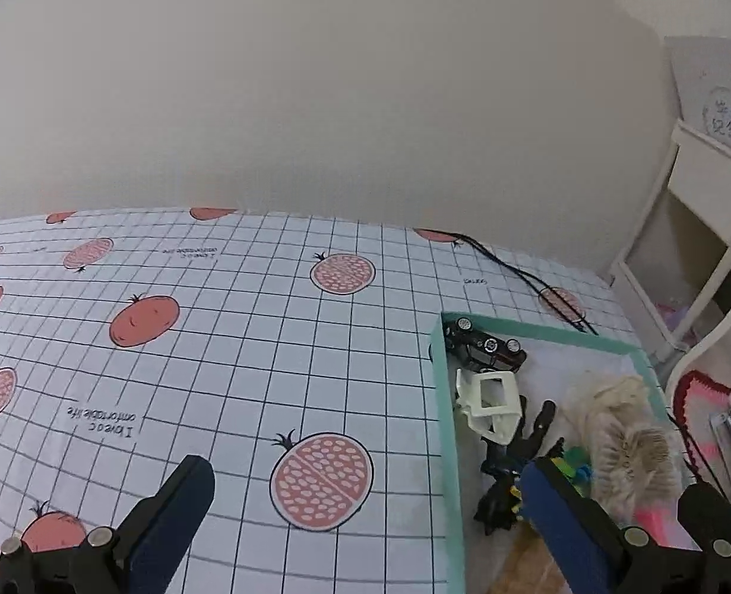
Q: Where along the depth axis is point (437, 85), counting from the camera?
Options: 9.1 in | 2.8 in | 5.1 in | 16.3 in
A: 16.3 in
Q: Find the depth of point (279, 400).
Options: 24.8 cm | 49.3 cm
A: 24.8 cm
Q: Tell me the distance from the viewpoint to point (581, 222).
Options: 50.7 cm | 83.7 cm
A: 50.7 cm
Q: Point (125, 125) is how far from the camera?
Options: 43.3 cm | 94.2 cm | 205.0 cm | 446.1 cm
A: 43.3 cm
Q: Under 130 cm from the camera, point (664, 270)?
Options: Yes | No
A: Yes
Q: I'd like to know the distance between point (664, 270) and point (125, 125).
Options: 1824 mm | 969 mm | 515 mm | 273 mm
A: 969 mm
